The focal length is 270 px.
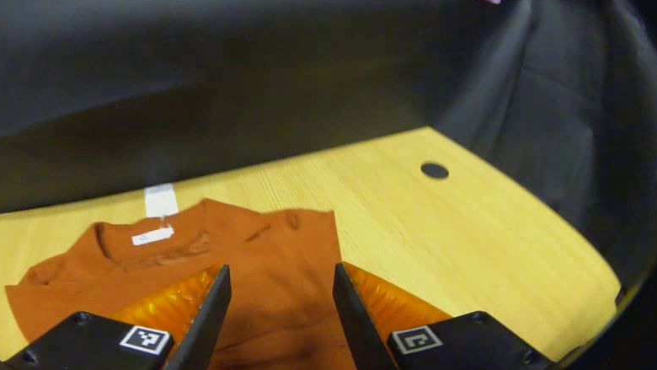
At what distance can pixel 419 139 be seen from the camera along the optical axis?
522 millimetres

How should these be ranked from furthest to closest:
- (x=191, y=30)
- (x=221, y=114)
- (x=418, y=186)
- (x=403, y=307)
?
(x=418, y=186) → (x=221, y=114) → (x=191, y=30) → (x=403, y=307)

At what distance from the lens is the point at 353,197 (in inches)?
15.15

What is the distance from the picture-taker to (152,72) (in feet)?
0.736

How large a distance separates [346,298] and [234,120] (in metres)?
0.287

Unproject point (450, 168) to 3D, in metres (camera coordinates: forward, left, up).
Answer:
(0.463, -0.227, 0.029)

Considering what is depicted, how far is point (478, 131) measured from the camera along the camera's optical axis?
632 millimetres

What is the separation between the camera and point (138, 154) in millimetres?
287

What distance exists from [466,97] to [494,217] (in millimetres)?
320

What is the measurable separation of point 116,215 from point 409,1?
0.578 m

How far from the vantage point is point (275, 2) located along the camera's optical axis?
23.1 cm

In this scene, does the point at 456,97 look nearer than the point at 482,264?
No

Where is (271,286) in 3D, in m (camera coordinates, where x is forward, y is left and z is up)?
(0.262, 0.056, -0.123)

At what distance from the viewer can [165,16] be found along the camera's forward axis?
18.5 centimetres

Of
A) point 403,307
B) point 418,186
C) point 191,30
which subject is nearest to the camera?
point 403,307

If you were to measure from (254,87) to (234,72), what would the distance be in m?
0.034

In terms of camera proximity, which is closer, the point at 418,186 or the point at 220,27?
the point at 220,27

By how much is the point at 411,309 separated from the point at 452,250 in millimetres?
263

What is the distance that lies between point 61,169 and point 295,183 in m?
0.352

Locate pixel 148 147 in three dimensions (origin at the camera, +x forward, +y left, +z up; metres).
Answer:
(0.288, 0.230, 0.051)

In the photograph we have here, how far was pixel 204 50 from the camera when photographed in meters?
0.236

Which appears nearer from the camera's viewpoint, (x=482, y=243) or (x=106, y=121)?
(x=106, y=121)

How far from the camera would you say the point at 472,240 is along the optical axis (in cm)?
34.1
